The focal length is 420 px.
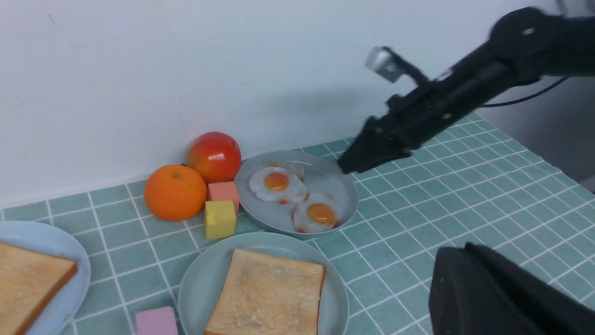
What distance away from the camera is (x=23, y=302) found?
0.422 m

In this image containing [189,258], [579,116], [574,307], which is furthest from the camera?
[579,116]

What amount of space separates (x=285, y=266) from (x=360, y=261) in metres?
0.146

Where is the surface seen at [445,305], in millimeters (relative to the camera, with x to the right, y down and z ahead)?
(35, 32, 102)

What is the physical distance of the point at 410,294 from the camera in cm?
55.8

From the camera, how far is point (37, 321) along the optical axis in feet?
1.389

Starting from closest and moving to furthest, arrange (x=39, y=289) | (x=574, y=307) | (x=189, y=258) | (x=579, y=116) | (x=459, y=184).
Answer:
(x=574, y=307)
(x=39, y=289)
(x=189, y=258)
(x=459, y=184)
(x=579, y=116)

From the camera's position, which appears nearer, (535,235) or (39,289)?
(39,289)

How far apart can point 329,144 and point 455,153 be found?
0.957 ft

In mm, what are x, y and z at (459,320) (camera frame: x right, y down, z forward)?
(33, 31, 87)

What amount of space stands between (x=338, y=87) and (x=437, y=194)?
0.262m

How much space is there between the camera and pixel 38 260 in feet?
1.523

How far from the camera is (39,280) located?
44.5cm

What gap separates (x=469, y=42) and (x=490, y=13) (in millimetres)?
61

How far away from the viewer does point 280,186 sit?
63.9 centimetres

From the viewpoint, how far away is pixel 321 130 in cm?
76.1

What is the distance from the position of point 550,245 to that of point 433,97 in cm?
40.9

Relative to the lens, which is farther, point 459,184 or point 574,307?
point 459,184

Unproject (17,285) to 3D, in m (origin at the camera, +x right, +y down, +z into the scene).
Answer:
(-0.294, 0.117, 0.436)

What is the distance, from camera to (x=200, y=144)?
1.941 feet

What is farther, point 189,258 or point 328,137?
point 328,137

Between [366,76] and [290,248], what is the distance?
347mm

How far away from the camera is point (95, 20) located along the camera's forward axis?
46.2cm
